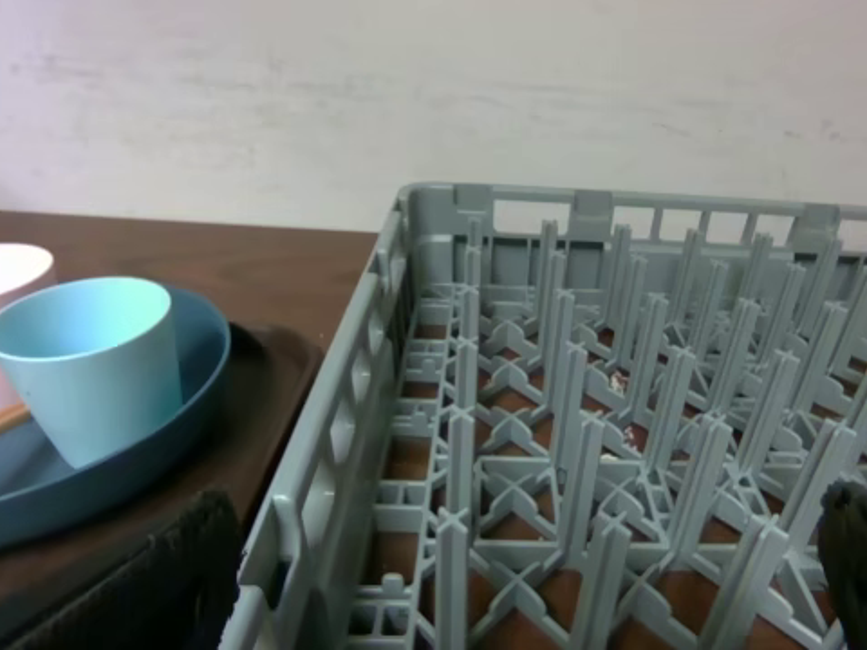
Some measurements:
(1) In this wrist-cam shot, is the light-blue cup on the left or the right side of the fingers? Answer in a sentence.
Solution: The side of the gripper that the light-blue cup is on is the left.
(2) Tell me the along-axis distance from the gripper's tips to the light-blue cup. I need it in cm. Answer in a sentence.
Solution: The light-blue cup lies ahead of the gripper tips, along the gripper axis, by 16.1 centimetres.
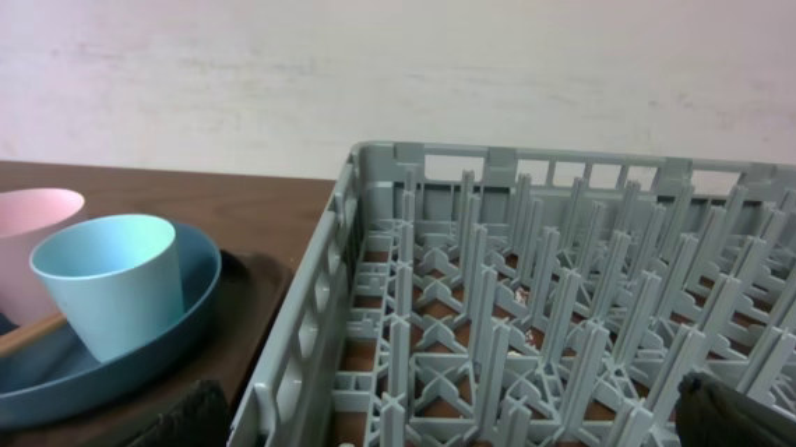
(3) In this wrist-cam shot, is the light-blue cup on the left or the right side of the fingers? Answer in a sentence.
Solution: The side of the gripper that the light-blue cup is on is the left.
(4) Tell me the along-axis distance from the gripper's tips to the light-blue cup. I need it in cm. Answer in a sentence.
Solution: The light-blue cup lies ahead of the gripper tips, along the gripper axis, by 16.0 centimetres.
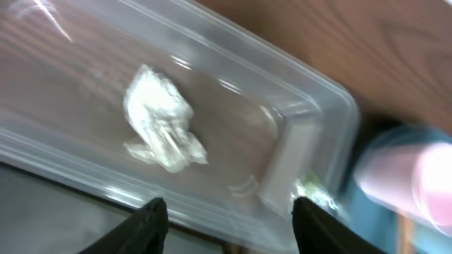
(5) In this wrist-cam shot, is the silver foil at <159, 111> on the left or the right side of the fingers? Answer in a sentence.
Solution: The side of the gripper that the silver foil at <159, 111> is on is the left.
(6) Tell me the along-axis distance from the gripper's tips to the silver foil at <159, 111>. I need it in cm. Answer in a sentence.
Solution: The silver foil at <159, 111> lies ahead of the gripper tips, along the gripper axis, by 12.4 centimetres.
